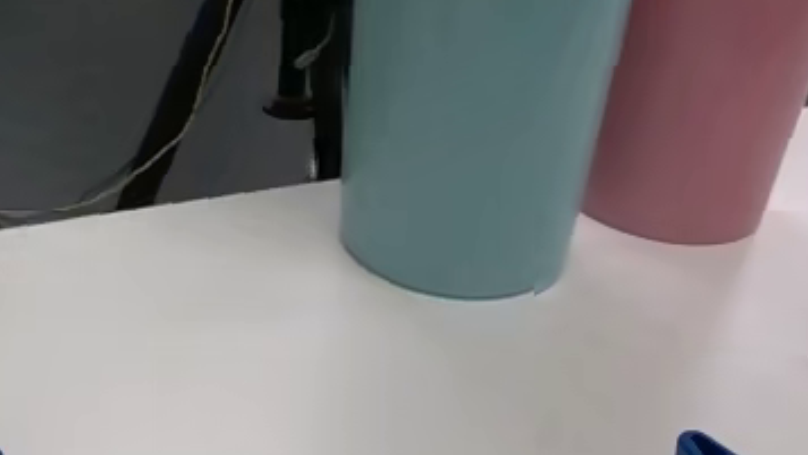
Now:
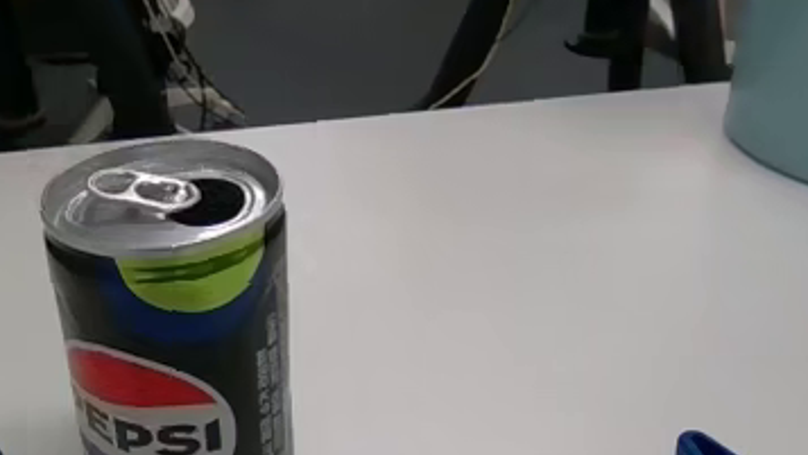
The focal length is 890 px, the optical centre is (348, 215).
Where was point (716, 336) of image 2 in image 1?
[278, 431]
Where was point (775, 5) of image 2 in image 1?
[358, 140]
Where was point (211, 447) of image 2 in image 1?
out of view
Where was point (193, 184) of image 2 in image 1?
out of view
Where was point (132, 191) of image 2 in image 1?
out of view
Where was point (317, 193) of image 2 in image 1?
out of view
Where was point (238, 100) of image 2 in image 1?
out of view
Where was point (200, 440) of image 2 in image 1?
out of view
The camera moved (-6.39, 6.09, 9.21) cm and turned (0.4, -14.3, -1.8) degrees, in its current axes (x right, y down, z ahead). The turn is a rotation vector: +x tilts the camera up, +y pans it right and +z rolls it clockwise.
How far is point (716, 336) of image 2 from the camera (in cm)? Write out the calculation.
In image 1: (278, 431)
Lens distortion: small
With the camera's turn undone = (278, 431) rotated by (-0.4, 14.3, 1.8) degrees = (495, 441)
Shift in x = 495 − 716 = -221 px
Pixels from centre = 495 − 348 = 147 px
Depth = (focal length × move right − pixels from centre × move ahead) / shift = (890 × (-6.39) − 147 × 9.21) / (-221) = (-5687.1 − 1353.87) / (-221) = -7040.97 / (-221) = 31.9 cm
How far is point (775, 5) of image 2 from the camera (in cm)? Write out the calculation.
In image 1: (358, 140)
Lens distortion: small
With the camera's turn undone = (358, 140) rotated by (-0.4, 14.3, 1.8) degrees = (588, 148)
Shift in x = 588 − 775 = -187 px
Pixels from centre = 588 − 348 = 240 px
Depth = (focal length × move right − pixels from centre × move ahead) / shift = (890 × (-6.39) − 240 × 9.21) / (-187) = (-5687.1 − 2210.4) / (-187) = -7897.5 / (-187) = 42.2 cm
